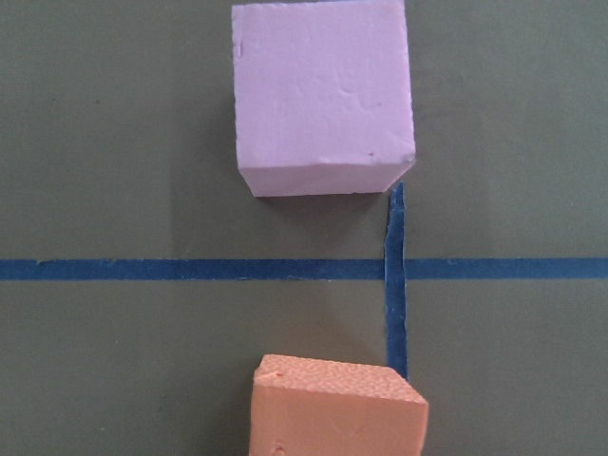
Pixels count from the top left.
the point at (337, 419) z distance from camera:
14.0 centimeters
the point at (442, 40) z-depth:
21.9 centimeters
the point at (550, 324) depth (from camera):
20.7 centimeters
measured distance the point at (314, 337) to the point at (337, 419):
6.5 centimeters
viewer distance to the point at (458, 291):
20.8 centimeters
depth to the point at (110, 396):
20.0 centimeters
3D distance between the point at (458, 291) and the point at (442, 40):
12.4 centimeters
